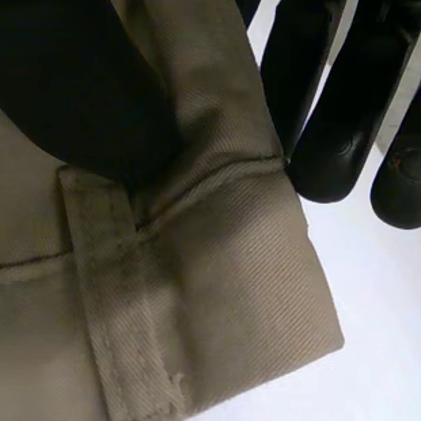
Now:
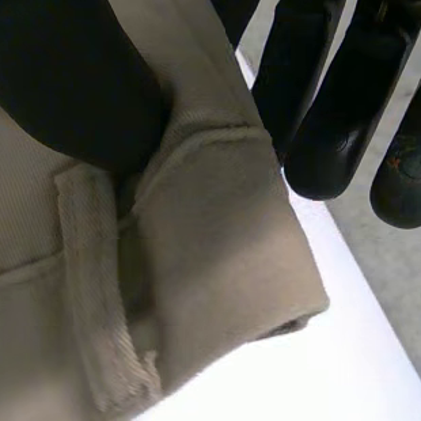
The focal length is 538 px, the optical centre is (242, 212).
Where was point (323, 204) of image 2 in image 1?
hidden
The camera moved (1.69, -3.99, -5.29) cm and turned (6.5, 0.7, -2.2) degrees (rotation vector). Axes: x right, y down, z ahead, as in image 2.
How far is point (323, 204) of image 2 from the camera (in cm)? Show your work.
In image 1: hidden, so can't triangulate
Estimated depth ≈ 68.1 cm
